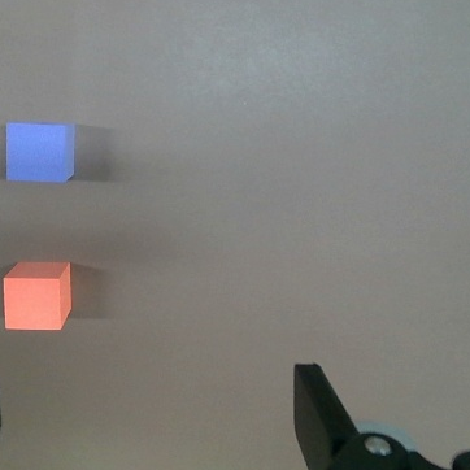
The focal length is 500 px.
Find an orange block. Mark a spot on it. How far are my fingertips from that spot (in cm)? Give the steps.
Where the fingertips would meet: at (146, 374), depth ≈ 16.4 cm
Orange block: at (37, 287), depth ≈ 54.7 cm
Forward = object depth − fingertip depth = 54.7 − 16.4 = 38.3 cm
Right of the fingertips ≈ -14.5 cm
Down from the fingertips ≈ 4.5 cm
Distance = √(forward² + right² + down²) = √(38.3² + (-14.5)² + 4.5²) = 41.2 cm
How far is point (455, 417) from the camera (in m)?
0.647
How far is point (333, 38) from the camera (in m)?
0.558
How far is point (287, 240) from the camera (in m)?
0.601
